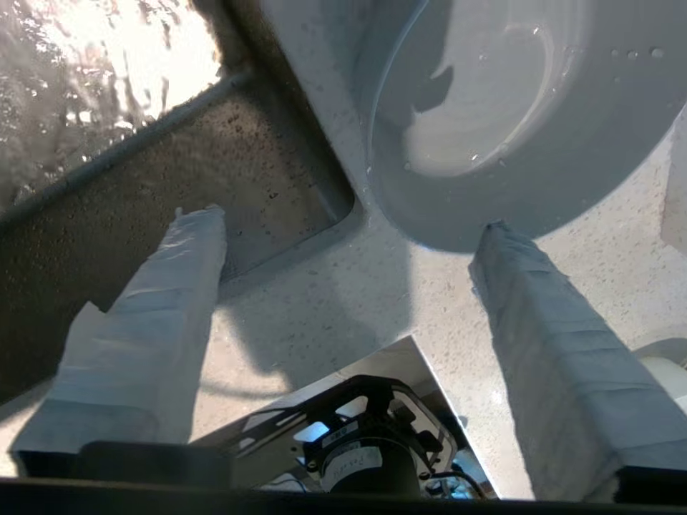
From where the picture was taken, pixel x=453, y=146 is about 22 cm away.
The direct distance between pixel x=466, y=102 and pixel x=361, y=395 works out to 30 cm.
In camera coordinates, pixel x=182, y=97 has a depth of 37 cm.
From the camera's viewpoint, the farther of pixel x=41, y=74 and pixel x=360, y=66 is pixel x=41, y=74.
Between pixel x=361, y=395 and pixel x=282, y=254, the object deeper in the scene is pixel x=361, y=395.
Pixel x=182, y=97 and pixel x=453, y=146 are 25 cm apart.
